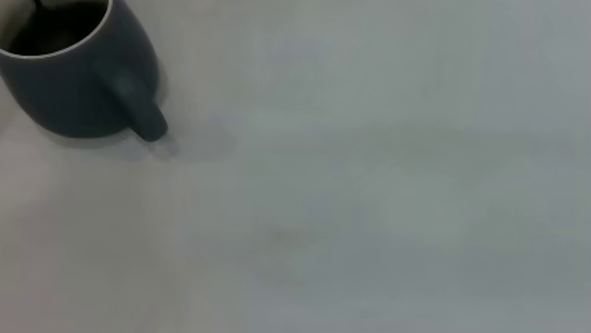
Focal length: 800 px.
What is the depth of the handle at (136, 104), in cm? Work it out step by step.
Real span ≈ 5.9 cm
Edges: (110, 64), (158, 138)
Span in pixels = √((158 − 110)² + (138 − 64)²) = 88 px
Depth = focal length × real span / span in pixels = 800 × 5.9 / 88 = 53.6 cm
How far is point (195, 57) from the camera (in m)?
0.591
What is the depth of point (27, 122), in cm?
56.2
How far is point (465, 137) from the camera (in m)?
0.559
